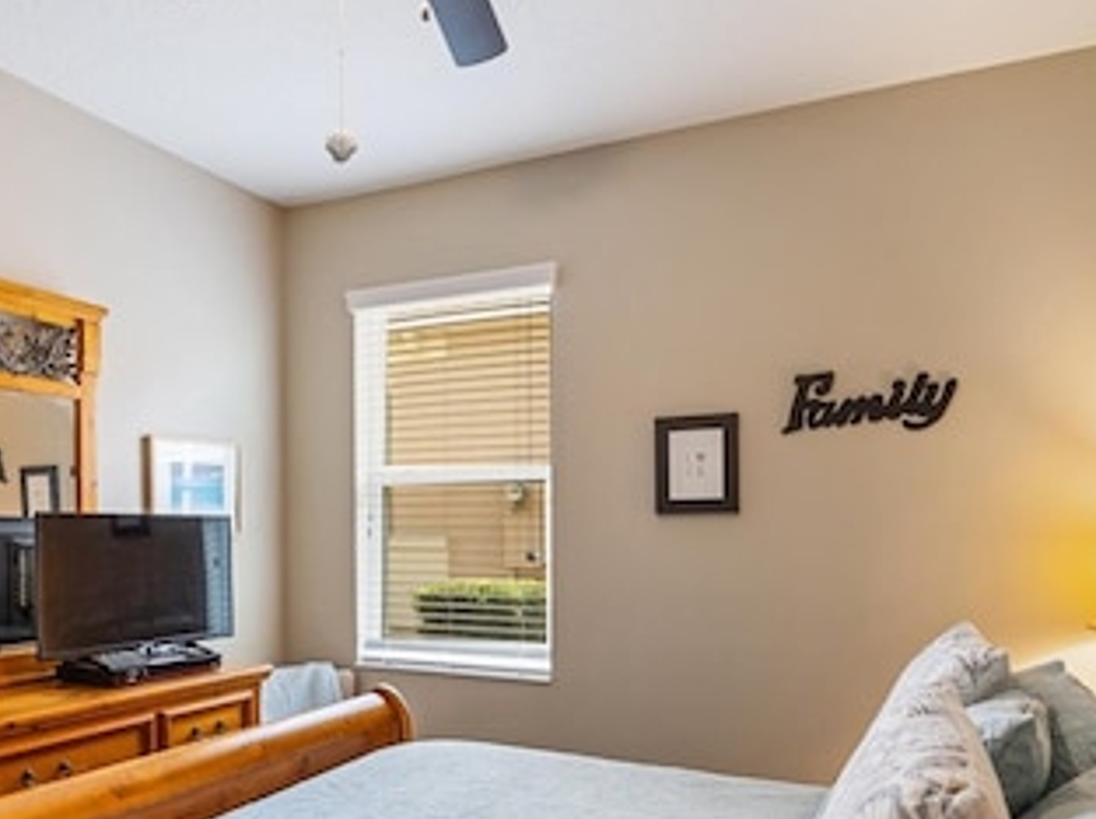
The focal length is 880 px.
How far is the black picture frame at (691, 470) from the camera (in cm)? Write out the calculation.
Opposite edges: (698, 414), (697, 514)
Real size ~ 35.7 cm
Apparent size = sqrt((698 - 697)**2 + (514 - 414)**2) = 100 px
Distance = focal length * real size / apparent size = 880 * 35.7 / 100 = 314.2 cm
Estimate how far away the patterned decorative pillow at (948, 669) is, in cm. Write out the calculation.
Opposite edges: (888, 706), (986, 635)
Real size ~ 22.0 cm
Apparent size = sqrt((986 - 888)**2 + (706 - 635)**2) = 121 px
Distance = focal length * real size / apparent size = 880 * 22.0 / 121 = 160.0 cm
